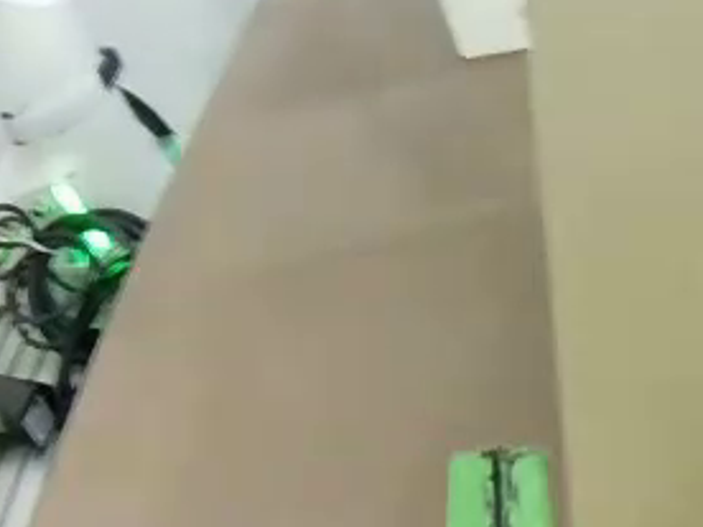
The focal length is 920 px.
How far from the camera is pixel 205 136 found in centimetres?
70.5

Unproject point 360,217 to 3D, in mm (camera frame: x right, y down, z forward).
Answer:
(5, -28, 560)

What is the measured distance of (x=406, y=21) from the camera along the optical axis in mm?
742

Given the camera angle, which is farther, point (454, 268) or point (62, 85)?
point (62, 85)

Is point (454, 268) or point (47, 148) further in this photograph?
point (47, 148)

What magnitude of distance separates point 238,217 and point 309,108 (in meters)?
0.123

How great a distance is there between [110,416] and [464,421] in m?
0.207

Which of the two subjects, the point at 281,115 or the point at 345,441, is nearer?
the point at 345,441

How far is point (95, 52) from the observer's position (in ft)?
2.664

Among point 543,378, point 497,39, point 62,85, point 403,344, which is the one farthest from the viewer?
point 62,85

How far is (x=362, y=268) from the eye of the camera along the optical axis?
524mm

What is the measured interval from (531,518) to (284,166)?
52.9 centimetres

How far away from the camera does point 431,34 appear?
0.712 meters

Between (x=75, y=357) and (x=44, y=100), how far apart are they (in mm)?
226

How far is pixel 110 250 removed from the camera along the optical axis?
31.74 inches

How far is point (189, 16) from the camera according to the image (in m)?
1.977

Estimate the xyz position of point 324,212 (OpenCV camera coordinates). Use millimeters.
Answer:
(-17, -31, 577)

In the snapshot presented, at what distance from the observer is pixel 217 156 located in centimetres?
67.7

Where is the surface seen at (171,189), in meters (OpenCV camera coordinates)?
(-0.131, -0.052, 0.662)

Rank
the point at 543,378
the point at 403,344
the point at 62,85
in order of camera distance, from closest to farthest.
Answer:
the point at 543,378 → the point at 403,344 → the point at 62,85

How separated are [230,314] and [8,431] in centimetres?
28.9

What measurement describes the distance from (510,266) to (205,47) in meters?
1.669

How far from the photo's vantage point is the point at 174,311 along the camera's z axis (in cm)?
55.2
